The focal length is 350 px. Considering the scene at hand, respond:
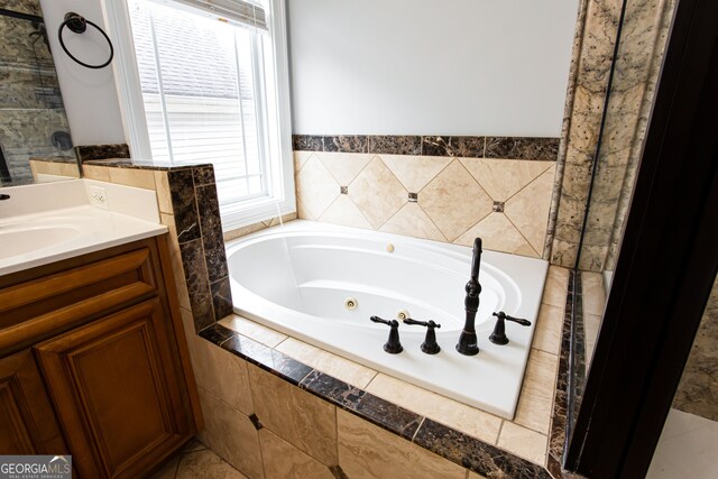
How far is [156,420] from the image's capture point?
4.06 feet

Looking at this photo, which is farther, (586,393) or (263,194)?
(263,194)

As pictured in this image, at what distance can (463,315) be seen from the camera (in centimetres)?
169

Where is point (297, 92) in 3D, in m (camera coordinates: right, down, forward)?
(-0.40, -0.95, 2.24)

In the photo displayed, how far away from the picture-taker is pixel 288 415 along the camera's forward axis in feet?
3.31

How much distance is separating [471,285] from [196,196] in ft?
3.05

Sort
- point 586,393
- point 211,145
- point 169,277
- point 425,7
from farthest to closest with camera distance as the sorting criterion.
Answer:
point 211,145 → point 425,7 → point 169,277 → point 586,393

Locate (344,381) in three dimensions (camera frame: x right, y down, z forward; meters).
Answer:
(-0.04, 0.39, 0.94)

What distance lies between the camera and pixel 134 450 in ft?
3.90

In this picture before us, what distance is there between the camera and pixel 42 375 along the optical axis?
37.0 inches

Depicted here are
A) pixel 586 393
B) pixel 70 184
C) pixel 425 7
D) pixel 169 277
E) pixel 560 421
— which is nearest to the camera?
pixel 586 393

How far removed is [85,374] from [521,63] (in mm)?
2016

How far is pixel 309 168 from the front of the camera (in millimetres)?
2320

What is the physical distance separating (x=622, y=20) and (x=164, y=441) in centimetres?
227

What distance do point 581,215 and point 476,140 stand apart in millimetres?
591

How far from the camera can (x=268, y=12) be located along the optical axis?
80.0 inches

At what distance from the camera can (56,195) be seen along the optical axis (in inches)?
55.2

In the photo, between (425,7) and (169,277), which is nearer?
(169,277)

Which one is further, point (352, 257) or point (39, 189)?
point (352, 257)

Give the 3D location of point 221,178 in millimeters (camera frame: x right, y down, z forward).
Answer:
(-832, -367, 2092)

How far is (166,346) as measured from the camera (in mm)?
1230

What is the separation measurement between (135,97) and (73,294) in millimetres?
989

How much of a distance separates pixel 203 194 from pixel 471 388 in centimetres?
102
